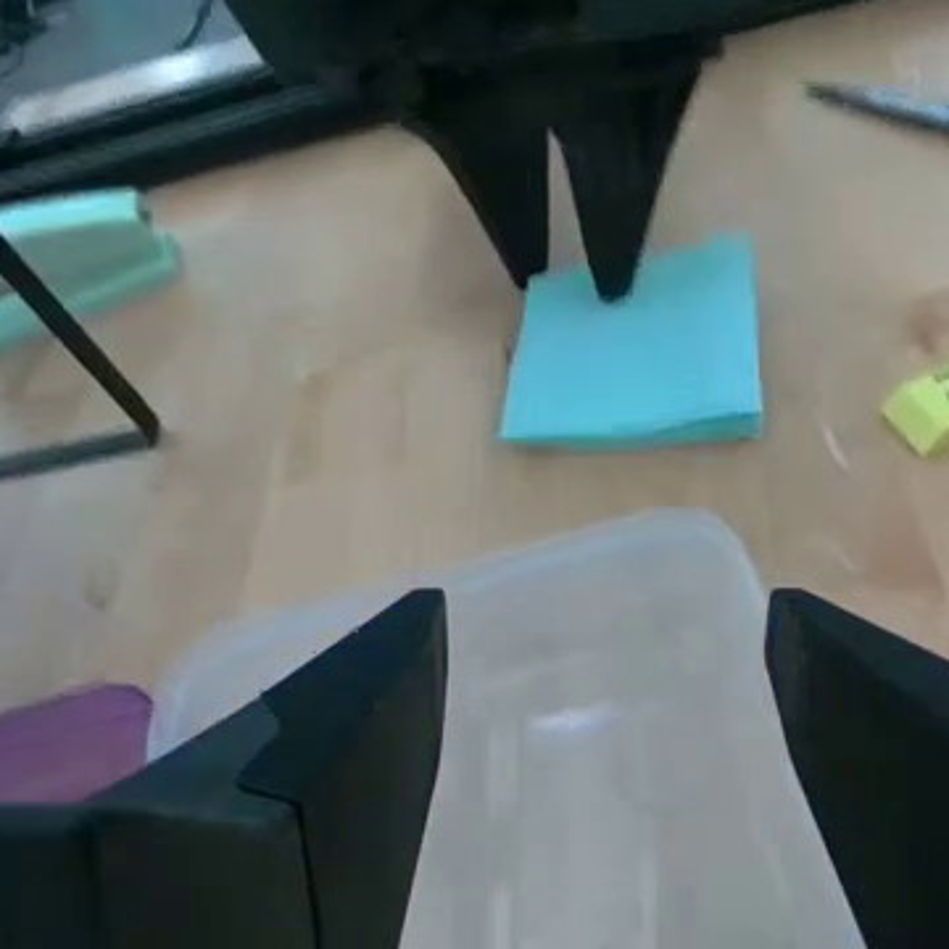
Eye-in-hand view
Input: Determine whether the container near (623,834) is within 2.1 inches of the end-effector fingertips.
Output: No
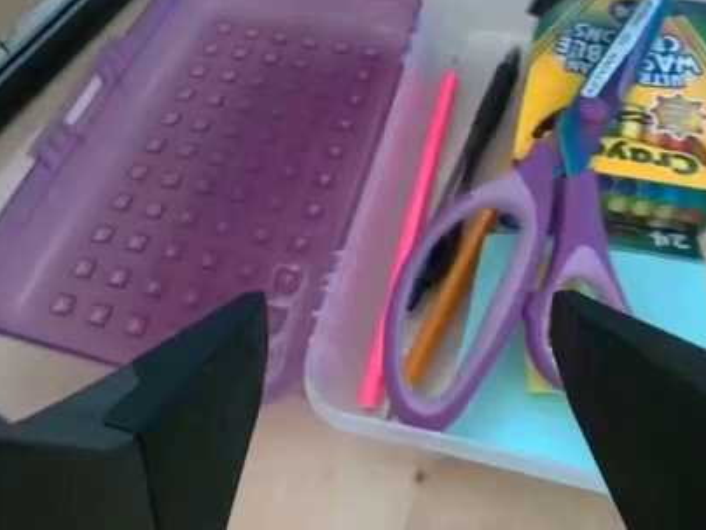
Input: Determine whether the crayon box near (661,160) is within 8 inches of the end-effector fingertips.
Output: Yes
